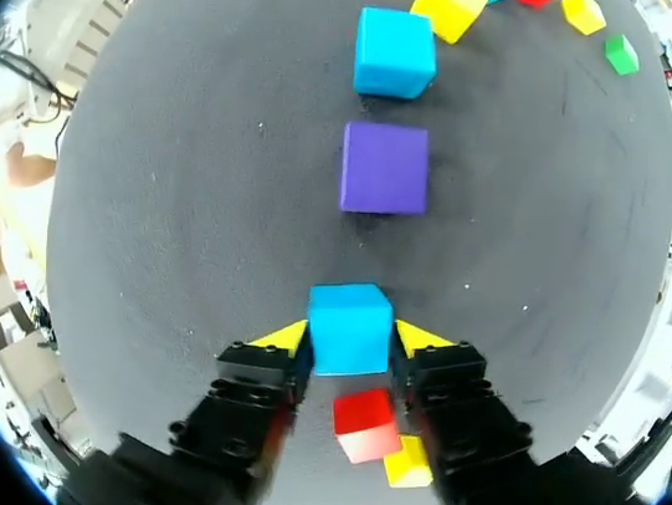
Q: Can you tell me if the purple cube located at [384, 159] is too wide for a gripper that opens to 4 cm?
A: no
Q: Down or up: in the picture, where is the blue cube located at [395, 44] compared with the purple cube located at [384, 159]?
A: up
